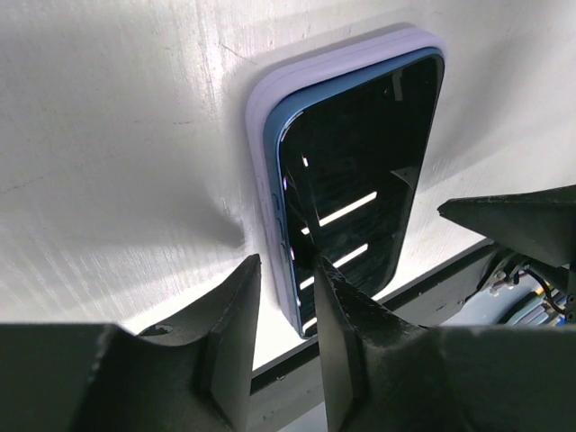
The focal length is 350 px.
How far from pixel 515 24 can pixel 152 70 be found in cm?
15.0

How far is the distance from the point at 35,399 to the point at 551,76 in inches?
9.88

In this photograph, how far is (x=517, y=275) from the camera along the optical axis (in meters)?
0.428

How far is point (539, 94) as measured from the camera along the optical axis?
19.7 centimetres

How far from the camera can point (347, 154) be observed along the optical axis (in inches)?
4.83

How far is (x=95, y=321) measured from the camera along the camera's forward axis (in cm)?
13.3

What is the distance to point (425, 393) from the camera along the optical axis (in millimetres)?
34

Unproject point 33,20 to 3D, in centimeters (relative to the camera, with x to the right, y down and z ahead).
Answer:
(-5.0, -4.1, 6.9)

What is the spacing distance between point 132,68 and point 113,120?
0.014m

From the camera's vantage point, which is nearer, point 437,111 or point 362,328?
point 362,328

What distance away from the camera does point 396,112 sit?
12.3 centimetres

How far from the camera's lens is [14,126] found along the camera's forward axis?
0.079 metres

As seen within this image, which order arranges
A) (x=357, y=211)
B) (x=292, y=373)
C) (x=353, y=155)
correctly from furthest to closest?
(x=292, y=373), (x=357, y=211), (x=353, y=155)

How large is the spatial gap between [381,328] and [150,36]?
8.4cm

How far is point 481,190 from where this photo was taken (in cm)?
24.3

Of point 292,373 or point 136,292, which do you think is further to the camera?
point 292,373

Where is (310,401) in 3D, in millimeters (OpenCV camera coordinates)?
(23, 178, 356)

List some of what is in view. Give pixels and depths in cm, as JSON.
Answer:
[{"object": "phone", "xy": [360, 180], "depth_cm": 13.6}]
